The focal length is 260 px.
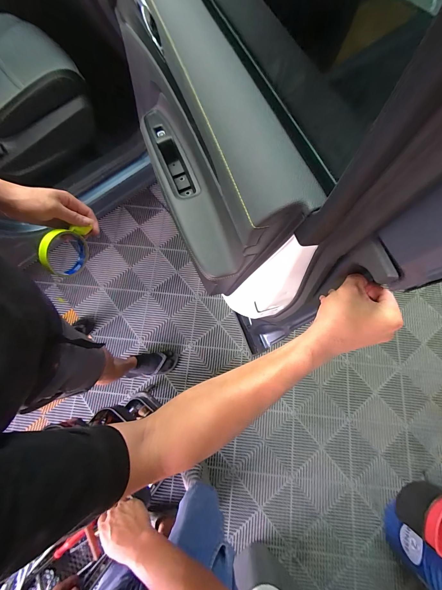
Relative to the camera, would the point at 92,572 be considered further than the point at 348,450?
No

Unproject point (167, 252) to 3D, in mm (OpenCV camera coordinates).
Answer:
(-323, -257, 1561)

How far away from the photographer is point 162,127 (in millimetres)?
693

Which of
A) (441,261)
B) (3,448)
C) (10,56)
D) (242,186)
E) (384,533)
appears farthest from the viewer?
(384,533)

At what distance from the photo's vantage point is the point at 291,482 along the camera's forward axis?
3.998 feet

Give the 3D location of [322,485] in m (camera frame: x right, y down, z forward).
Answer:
(0.481, 0.901, 1.213)

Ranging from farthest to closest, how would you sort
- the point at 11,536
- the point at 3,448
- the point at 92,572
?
the point at 92,572
the point at 3,448
the point at 11,536

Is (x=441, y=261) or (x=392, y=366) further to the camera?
(x=392, y=366)

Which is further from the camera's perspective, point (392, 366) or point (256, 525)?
point (392, 366)

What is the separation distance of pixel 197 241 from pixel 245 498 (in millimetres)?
1243

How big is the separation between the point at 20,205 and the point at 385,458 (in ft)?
5.493

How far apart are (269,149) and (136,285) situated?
1339 millimetres

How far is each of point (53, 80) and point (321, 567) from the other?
2.321m

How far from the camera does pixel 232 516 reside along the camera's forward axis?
115.7 cm

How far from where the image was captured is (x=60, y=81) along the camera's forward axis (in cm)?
101.5

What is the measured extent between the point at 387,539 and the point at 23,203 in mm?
1803

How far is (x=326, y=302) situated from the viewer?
315 mm

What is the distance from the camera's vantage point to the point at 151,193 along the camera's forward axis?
1.705 metres

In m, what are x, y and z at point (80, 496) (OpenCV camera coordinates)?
(-0.121, 0.173, 0.221)

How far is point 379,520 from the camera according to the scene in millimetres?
1160

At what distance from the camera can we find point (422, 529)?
35.50 inches

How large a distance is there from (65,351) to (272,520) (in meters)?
1.236

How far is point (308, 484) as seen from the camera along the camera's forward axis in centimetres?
121.2
